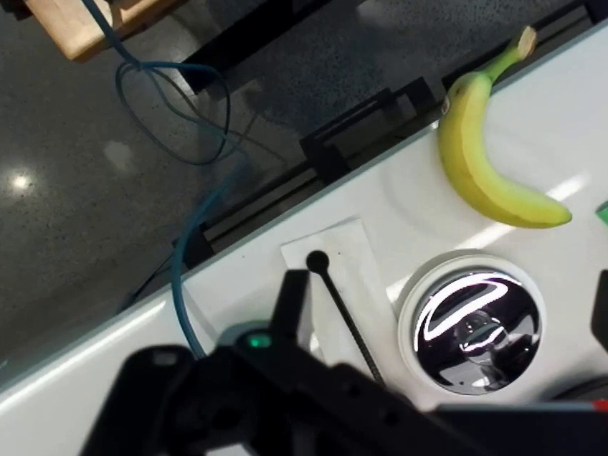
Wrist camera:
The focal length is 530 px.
[request] which one is more distant pixel (446, 72) or pixel (365, 396)
[reply] Pixel (446, 72).
[request] which one is more distant pixel (186, 142) or pixel (71, 37)
[reply] Pixel (186, 142).
[request] which one is more distant pixel (569, 379) or pixel (155, 243)
[reply] Pixel (155, 243).
[request] distance camera pixel (204, 160)
[reply] 1.34 m.
[request] Give an estimate of the distance between pixel (446, 72) and pixel (204, 160).
[reply] 0.64 m.
